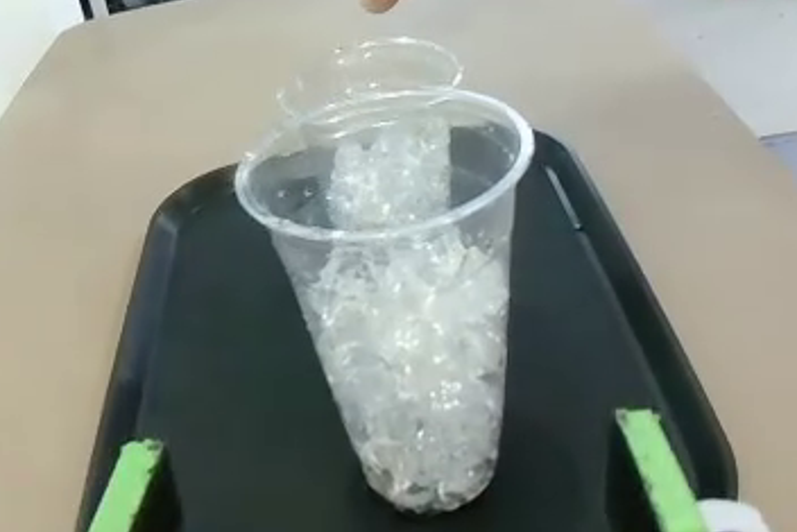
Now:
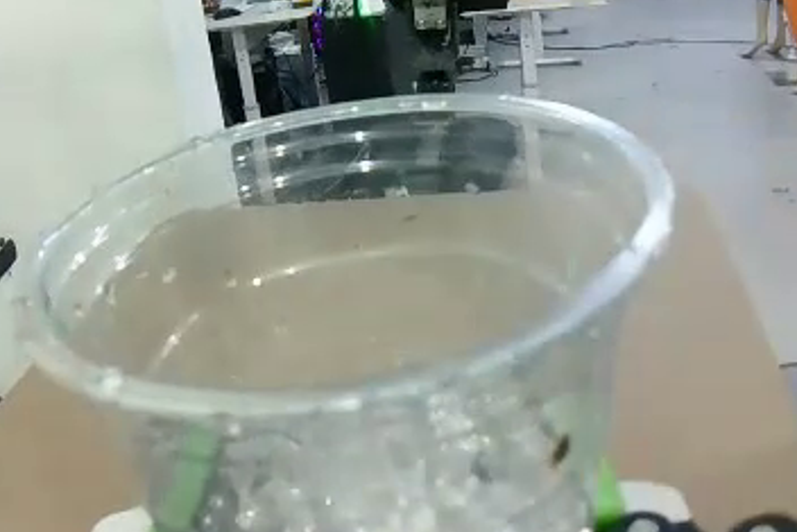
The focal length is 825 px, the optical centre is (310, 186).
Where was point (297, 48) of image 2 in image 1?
out of view
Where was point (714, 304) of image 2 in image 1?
[613, 9]
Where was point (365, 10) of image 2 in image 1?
out of view
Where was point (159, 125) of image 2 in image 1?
out of view
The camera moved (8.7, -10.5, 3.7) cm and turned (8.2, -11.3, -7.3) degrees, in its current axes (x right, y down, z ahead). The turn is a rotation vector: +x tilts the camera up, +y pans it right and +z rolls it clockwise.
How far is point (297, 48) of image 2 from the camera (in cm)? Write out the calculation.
Same point in image 1: out of view, so can't triangulate
Depth ≈ 379.5 cm
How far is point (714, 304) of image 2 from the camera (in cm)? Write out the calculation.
Same point in image 1: (613, 9)
Lens distortion: too large to triangulate
Depth ≈ 56.0 cm
